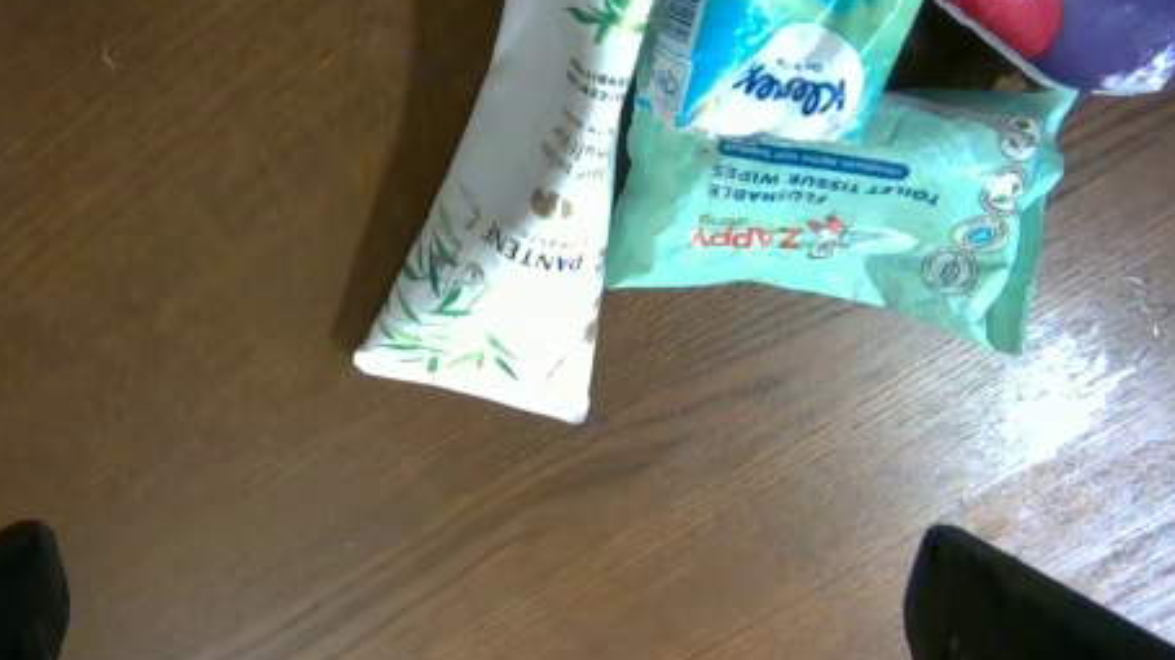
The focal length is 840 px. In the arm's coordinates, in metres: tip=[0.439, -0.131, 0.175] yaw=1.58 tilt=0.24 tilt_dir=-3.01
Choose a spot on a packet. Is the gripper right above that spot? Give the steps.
Packet: at (487, 327)
Where the gripper would land: (494, 292)
Offset right in the image: about -0.002 m
Offset up in the image: about -0.012 m
Image right, in the arm's axes = (cos(yaw), sin(yaw)) = (cos(1.58), sin(1.58)) = (-0.009, 1.000)
Image up, in the arm's axes = (-sin(yaw), cos(yaw)) = (-1.000, -0.009)
Move = offset right * image right + offset up * image up = -0.002 * (-0.009, 1.000) + (-0.012) * (-1.000, -0.009) = (0.012, -0.002) m
Target = tip + move = (0.439, -0.131) + (0.012, -0.002) = (0.451, -0.133) m
Distance to move = sqrt(0.012^2 + (-0.002)^2) = 0.012 m
Lined up (within 0.02 m)? 0.012 < 0.02, so yes
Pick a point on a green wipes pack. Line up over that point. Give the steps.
Green wipes pack: at (889, 223)
Where the gripper would land: (494, 292)
Offset right in the image: about 0.109 m
Offset up in the image: about 0.020 m
Image right, in the arm's axes = (cos(yaw), sin(yaw)) = (cos(1.58), sin(1.58)) = (-0.009, 1.000)
Image up, in the arm's axes = (-sin(yaw), cos(yaw)) = (-1.000, -0.009)
Move = offset right * image right + offset up * image up = 0.109 * (-0.009, 1.000) + 0.020 * (-1.000, -0.009) = (-0.021, 0.109) m
Target = tip + move = (0.439, -0.131) + (-0.021, 0.109) = (0.418, -0.022) m
Distance to move = sqrt((-0.021)^2 + 0.109^2) = 0.111 m
Lined up to begin with (within 0.02 m)? 0.111 >= 0.02, so no
